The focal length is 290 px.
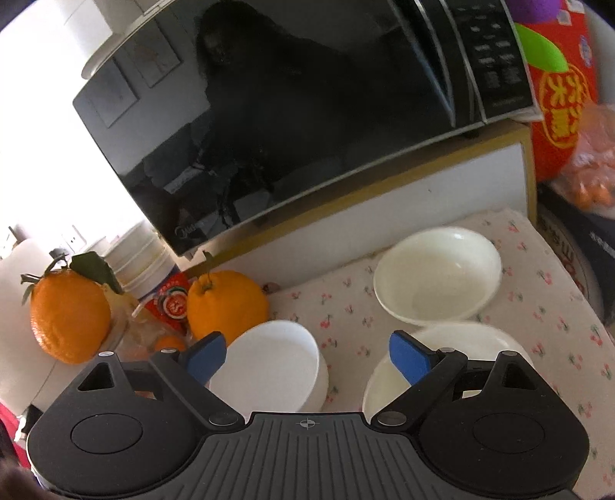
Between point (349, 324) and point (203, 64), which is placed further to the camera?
point (349, 324)

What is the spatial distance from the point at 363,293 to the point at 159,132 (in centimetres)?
27.2

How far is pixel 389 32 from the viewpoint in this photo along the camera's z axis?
0.184 m

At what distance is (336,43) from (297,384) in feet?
0.998

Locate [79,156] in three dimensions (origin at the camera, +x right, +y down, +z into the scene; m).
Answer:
(-0.537, -0.257, 0.477)

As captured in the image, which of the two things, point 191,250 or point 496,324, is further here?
point 191,250

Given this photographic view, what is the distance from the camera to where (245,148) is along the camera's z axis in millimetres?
249

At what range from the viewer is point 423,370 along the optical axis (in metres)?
0.094

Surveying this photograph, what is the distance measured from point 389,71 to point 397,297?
209mm

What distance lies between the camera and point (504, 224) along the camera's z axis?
10.55 inches

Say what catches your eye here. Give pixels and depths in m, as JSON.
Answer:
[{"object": "wide bowl", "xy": [438, 273], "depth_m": 0.268}, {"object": "shallow plate", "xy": [475, 338], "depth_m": 0.171}]

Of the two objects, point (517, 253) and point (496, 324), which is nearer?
point (496, 324)

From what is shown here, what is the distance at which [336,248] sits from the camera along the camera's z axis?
0.360 metres

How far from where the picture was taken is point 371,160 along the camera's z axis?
0.254 metres

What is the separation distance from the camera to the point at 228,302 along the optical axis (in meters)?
0.289

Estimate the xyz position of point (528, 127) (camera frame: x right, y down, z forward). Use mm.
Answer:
(275, -172, 248)

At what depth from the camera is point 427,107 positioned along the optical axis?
0.218 meters

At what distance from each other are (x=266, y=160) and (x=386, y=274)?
0.156 m
